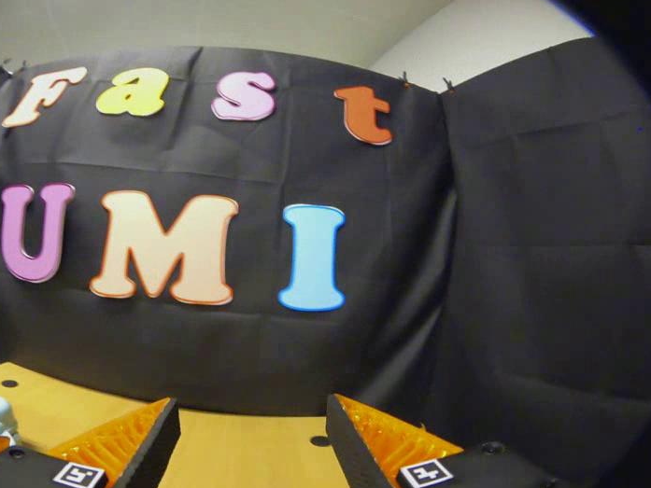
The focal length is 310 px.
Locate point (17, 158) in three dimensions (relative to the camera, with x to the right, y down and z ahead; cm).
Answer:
(-92.0, -35.7, 51.3)

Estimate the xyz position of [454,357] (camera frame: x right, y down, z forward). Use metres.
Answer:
(0.436, 0.390, 0.835)

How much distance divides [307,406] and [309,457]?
0.213 metres

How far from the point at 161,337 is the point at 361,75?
1.218 metres

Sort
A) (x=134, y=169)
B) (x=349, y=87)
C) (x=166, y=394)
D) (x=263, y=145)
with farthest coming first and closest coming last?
(x=349, y=87), (x=263, y=145), (x=134, y=169), (x=166, y=394)

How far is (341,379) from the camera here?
2.447 ft

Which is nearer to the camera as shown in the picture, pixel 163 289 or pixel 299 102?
pixel 163 289

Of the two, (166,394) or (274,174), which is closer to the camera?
(166,394)

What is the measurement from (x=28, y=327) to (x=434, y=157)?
1.441 metres

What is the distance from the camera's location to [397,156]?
3.098 ft

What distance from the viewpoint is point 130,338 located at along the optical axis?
577 millimetres

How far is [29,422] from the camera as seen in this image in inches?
10.87

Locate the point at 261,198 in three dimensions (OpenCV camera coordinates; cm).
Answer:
(-16.5, -13.8, 76.3)

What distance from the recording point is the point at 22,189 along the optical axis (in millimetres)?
506

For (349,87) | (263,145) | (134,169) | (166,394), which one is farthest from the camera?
(349,87)

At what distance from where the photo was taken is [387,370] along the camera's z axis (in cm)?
82.1

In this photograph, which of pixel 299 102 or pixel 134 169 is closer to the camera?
pixel 134 169

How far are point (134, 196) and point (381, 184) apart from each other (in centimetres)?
70.3

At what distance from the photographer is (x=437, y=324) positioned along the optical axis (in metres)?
0.917

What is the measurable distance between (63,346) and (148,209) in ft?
1.604

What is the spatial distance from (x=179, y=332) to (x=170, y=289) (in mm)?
122

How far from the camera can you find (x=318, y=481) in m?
0.406

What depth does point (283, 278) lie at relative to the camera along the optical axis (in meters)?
0.731
